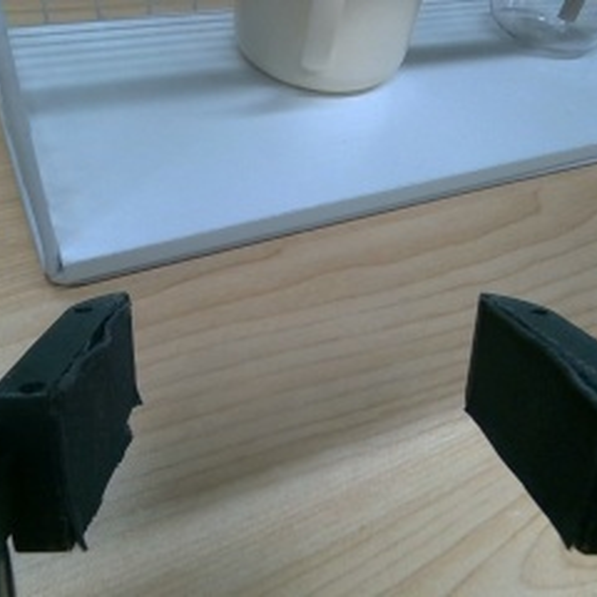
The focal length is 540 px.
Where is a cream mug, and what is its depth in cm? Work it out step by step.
Pixel: (327, 43)
Endpoints: (240, 46), (406, 46)
Size in the image = 406 − 240 = 166 px
True size ≈ 7.6 cm
Distance = focal length × true size / size in the image = 540 × 7.6 / 166 = 24.7 cm
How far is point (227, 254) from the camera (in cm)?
20.5
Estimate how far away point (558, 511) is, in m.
0.07
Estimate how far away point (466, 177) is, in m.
0.23
